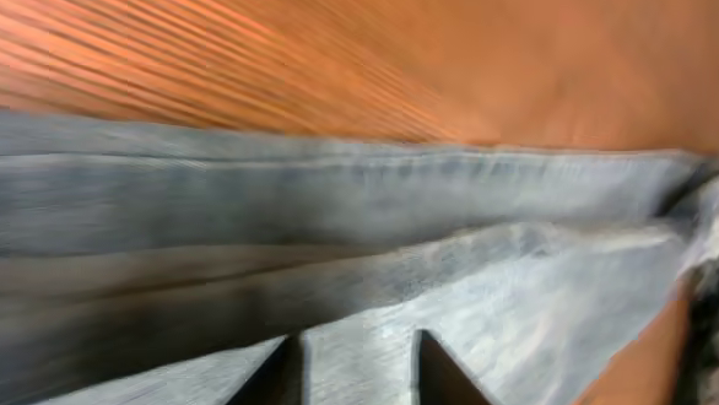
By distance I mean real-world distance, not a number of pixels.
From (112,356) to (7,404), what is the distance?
0.02m

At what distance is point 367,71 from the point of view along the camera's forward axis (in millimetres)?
156

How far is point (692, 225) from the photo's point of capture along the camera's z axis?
0.42 m

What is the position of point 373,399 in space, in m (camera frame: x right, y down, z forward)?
(0.007, 0.092, 0.184)

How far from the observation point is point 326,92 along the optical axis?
14.7 centimetres

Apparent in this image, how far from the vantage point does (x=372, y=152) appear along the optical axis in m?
0.16

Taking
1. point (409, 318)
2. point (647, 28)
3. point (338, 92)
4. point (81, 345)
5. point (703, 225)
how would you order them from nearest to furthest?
point (81, 345), point (338, 92), point (409, 318), point (647, 28), point (703, 225)

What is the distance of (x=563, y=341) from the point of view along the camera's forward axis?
0.30 m

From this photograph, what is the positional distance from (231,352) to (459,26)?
0.17 metres

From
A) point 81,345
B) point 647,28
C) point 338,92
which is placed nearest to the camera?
point 81,345

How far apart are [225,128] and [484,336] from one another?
186 millimetres

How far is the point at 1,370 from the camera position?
0.333 feet

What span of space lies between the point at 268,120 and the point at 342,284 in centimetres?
7.1

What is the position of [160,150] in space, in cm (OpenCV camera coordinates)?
(-5.9, -1.5, 11.7)

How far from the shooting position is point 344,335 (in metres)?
0.17

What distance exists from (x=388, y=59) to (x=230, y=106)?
0.222ft

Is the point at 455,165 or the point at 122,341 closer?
the point at 122,341

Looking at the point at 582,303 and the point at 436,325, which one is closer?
the point at 436,325

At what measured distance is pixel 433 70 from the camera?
0.18 metres

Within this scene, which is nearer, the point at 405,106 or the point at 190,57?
the point at 190,57

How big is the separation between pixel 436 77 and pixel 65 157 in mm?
140

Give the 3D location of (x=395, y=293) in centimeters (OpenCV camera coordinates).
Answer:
(1.7, 4.2, 18.1)

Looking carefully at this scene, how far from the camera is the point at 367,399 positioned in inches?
7.17
